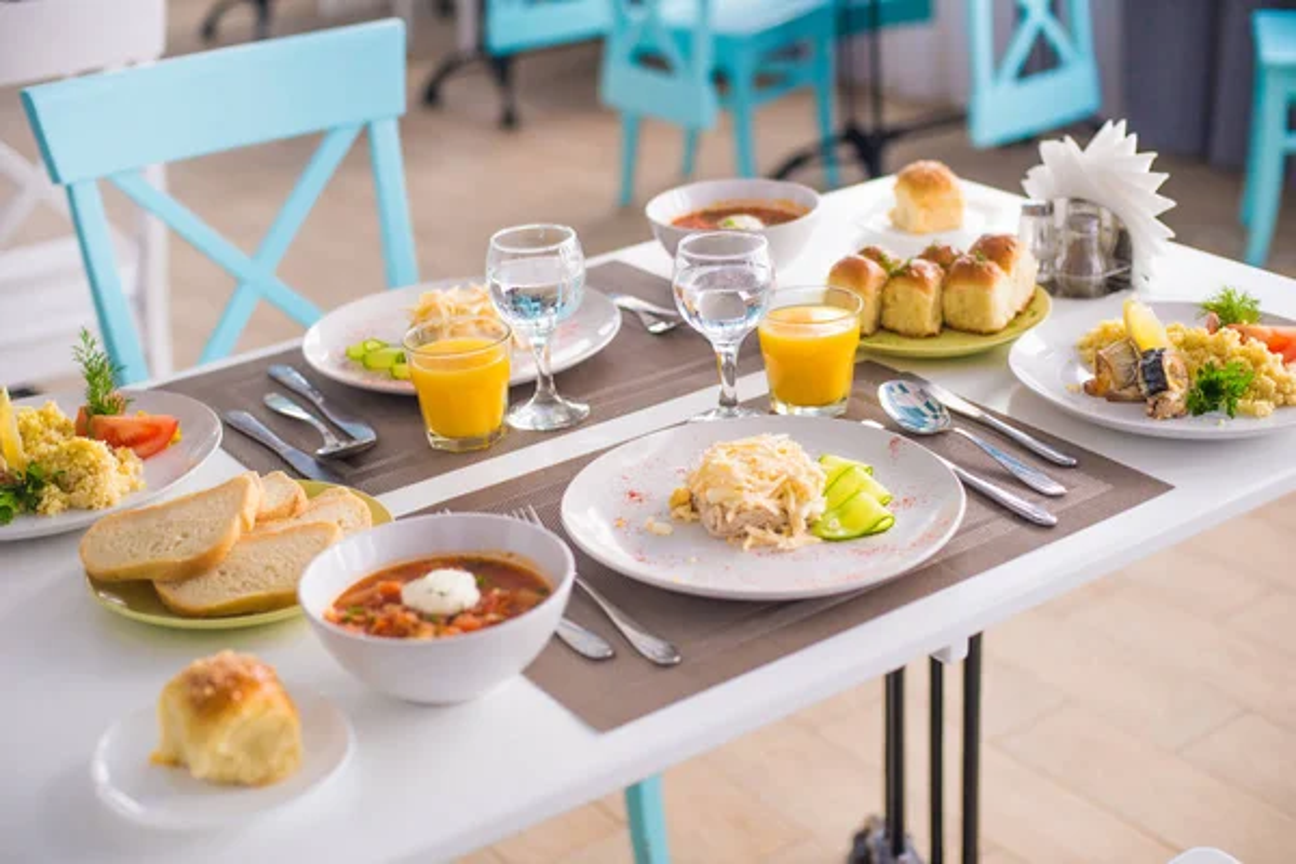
how much deeper in the frame is the clear drinking glass near (538,309) than the gray placemat near (789,623)
Measure in meters. A rough figure will do.
0.3 metres

how much deeper in the frame is the spot at (828,398) than the spot at (232,700)
A. 0.1 metres
B. 0.2 metres
C. 0.4 metres
D. 0.3 metres
C

how much deeper in the frame is the spot at (1117,363) than the small white saucer near (199,795)
A. 0.3 metres
B. 0.4 metres
C. 0.6 metres
B

